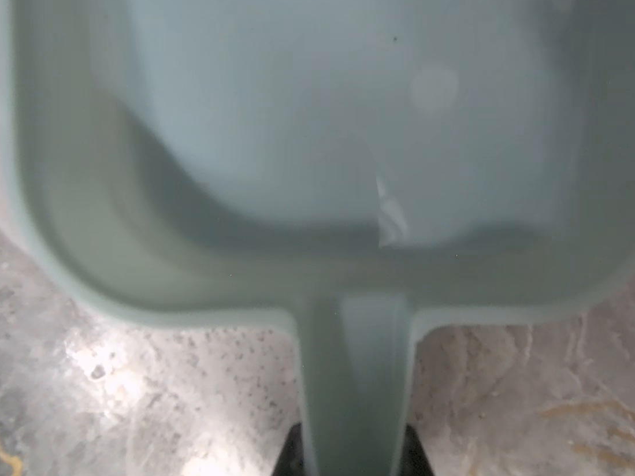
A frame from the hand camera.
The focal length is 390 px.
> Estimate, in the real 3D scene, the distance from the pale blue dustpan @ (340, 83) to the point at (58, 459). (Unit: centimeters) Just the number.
11.1
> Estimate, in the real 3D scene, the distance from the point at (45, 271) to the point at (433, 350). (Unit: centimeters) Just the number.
9.6
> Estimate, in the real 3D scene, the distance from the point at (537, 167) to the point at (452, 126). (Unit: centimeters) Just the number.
2.3
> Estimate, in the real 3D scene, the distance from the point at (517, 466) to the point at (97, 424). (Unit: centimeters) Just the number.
10.7
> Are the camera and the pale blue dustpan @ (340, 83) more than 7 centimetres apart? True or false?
True.
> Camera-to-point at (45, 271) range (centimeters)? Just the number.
10.0
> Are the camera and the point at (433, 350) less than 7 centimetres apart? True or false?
False.
